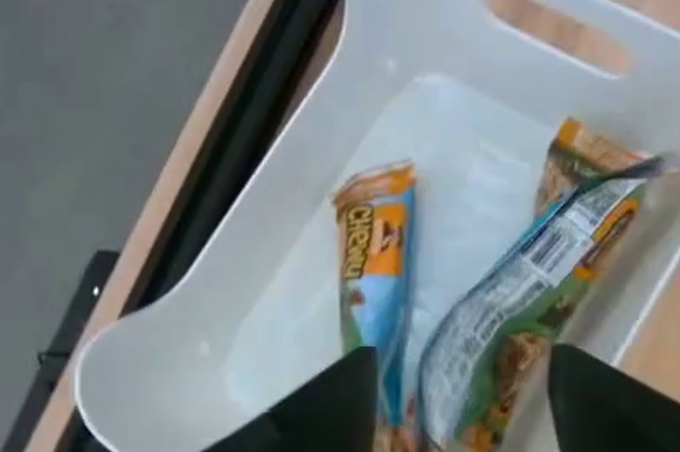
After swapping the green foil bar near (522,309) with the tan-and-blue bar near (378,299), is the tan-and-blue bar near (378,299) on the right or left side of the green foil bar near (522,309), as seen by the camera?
Right.
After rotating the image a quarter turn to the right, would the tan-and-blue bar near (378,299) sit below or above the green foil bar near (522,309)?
Above.
